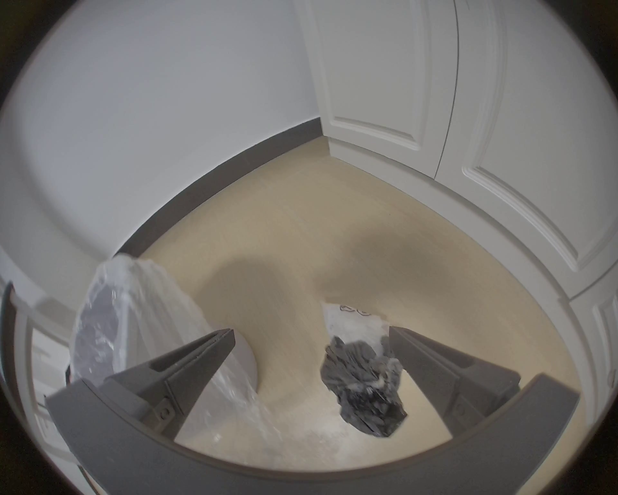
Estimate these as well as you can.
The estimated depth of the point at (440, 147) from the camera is 0.234 meters.
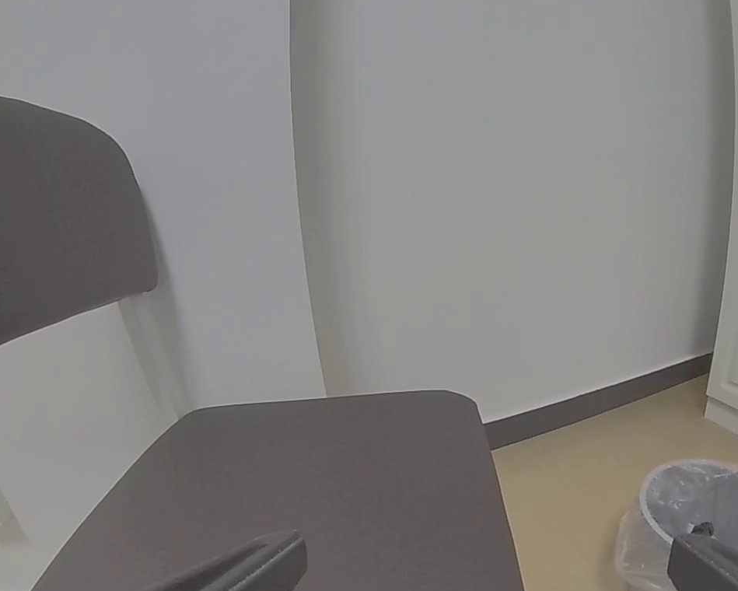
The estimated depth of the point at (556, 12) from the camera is 0.796 meters.
